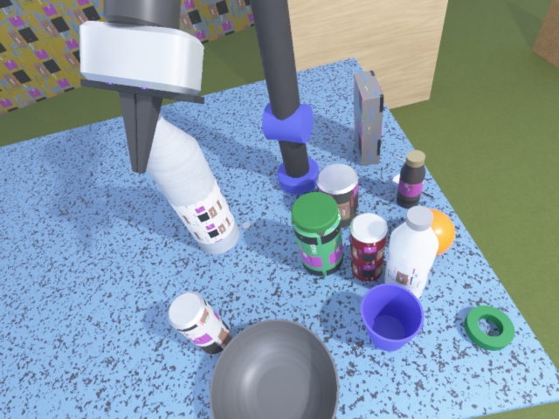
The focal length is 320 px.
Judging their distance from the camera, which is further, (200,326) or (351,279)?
(351,279)

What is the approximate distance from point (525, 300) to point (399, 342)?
3.879 feet

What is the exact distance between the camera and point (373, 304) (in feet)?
1.590

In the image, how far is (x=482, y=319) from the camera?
489 mm

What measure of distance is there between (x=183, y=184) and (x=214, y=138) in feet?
1.419

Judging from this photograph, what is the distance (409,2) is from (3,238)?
6.409 ft

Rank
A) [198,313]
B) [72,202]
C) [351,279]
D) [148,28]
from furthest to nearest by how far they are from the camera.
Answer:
[72,202]
[351,279]
[198,313]
[148,28]

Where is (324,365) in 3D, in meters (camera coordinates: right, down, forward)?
(0.064, 0.221, 0.460)

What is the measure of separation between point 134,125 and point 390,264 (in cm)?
37.5

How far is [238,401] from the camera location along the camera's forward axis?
18.36 inches

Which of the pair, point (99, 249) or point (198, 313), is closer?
point (198, 313)

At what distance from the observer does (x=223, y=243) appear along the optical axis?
2.074ft

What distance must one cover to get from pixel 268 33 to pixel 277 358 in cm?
49.0

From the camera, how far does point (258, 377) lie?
0.491 metres

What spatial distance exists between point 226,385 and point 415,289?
311 mm

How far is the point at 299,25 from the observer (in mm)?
1668

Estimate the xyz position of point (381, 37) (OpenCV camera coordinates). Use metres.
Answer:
(0.556, -0.938, 1.775)

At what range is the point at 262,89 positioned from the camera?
3.327ft

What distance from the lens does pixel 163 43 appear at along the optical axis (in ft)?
0.814

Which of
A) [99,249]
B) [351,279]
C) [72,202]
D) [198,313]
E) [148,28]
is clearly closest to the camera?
[148,28]

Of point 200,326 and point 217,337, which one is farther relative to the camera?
point 217,337

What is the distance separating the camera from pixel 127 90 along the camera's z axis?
28.3 centimetres

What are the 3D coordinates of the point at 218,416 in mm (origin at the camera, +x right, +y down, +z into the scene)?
(-80, 274, 429)
